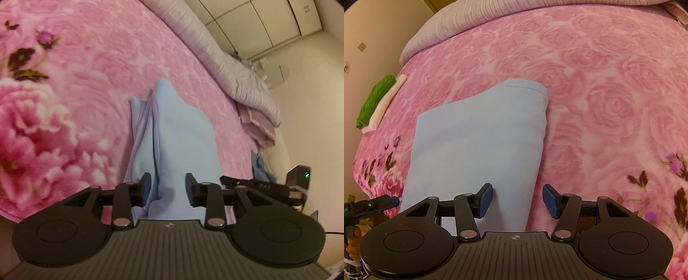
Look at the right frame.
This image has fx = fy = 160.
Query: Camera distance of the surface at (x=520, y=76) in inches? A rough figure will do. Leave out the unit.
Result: 12
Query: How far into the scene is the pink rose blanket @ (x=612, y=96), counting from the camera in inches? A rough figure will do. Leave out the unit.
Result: 8
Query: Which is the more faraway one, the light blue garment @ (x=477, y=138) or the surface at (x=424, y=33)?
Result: surface at (x=424, y=33)
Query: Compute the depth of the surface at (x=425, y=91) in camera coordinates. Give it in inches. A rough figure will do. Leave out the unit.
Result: 18
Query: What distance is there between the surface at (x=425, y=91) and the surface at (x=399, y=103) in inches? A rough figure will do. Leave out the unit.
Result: 7
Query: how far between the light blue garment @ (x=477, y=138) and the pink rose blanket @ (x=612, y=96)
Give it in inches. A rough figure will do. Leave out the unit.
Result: 8
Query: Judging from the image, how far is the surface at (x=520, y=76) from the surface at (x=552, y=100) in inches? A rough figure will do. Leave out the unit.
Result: 4
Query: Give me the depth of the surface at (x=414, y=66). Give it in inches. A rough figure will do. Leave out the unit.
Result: 26
